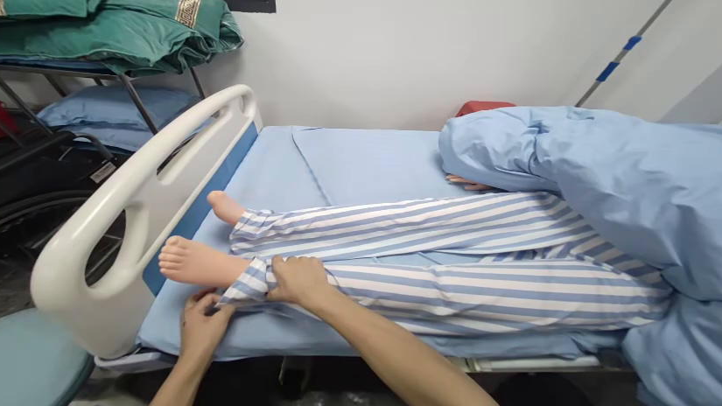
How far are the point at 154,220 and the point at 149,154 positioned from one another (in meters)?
0.155

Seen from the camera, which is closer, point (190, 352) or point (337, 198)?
point (190, 352)

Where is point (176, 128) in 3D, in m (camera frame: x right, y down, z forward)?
(-0.362, -0.192, 0.486)

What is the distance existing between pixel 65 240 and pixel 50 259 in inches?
1.19

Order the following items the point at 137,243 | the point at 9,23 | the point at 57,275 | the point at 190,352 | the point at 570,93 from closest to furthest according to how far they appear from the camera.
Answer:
the point at 57,275 → the point at 190,352 → the point at 137,243 → the point at 9,23 → the point at 570,93

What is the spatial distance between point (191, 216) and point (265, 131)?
57.9 cm

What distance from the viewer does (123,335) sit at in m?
0.461

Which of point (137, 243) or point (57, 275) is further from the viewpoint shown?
point (137, 243)

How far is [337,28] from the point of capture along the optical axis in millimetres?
1011

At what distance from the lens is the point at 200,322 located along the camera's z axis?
1.412ft

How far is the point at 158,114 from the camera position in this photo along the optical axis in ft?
3.621

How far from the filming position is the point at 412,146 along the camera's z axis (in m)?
1.018

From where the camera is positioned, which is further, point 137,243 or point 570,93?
point 570,93

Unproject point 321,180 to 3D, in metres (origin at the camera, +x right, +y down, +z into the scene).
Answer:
(-0.119, -0.092, 0.808)

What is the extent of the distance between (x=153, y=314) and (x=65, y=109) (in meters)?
1.370

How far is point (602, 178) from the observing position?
1.715ft

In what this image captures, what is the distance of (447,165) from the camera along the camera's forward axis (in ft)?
2.974

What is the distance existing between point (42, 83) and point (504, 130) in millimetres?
2182

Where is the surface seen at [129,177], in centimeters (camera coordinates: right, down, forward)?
(-35.9, -5.2, 40.0)

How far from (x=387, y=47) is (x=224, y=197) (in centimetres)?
113.3

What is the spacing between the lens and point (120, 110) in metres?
1.050

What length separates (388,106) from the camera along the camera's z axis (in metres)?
1.325

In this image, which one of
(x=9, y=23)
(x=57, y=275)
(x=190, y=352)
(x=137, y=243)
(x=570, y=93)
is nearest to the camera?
(x=57, y=275)
